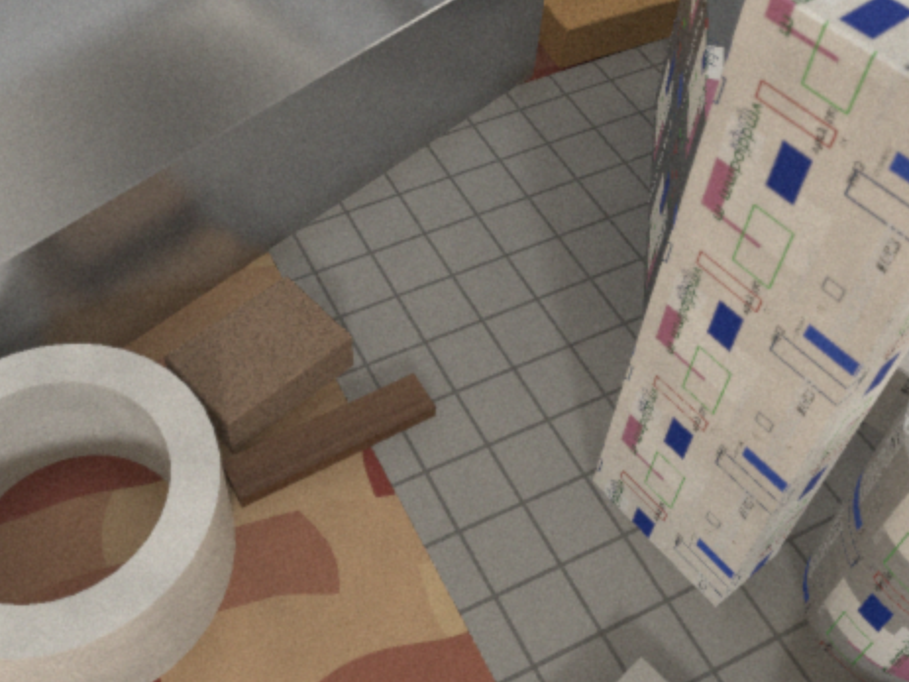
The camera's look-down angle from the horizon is 54°.
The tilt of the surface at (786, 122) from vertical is 0°.
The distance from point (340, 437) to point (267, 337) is 4.6 cm.
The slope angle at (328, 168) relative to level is 90°.
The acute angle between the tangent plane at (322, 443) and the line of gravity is 90°.
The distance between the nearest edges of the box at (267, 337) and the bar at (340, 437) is 0.4 cm.
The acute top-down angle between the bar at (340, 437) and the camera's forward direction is 54°.
